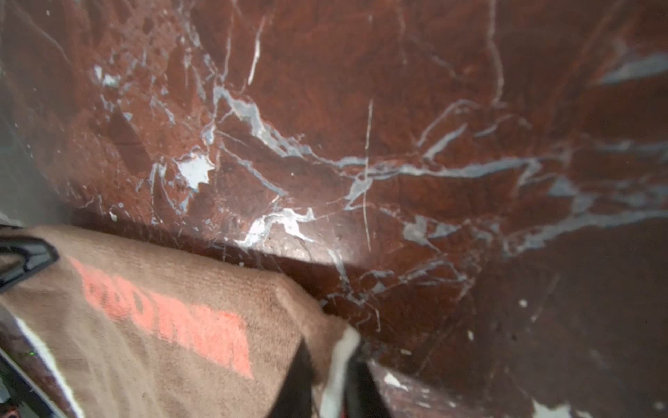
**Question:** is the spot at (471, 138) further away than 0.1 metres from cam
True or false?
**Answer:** false

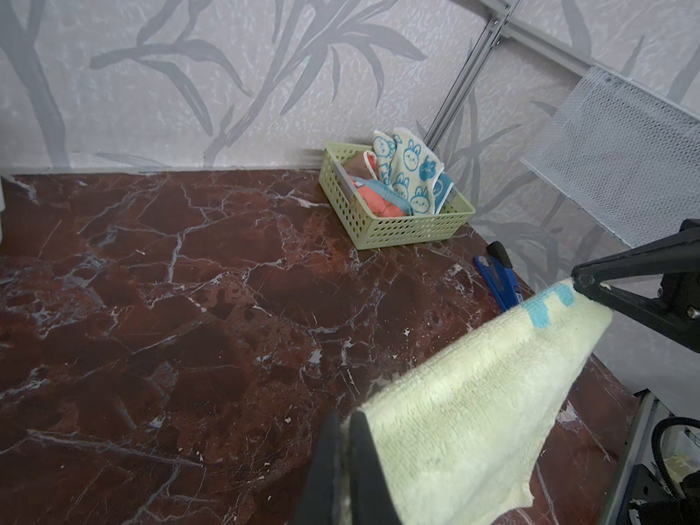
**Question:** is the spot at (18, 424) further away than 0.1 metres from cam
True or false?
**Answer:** true

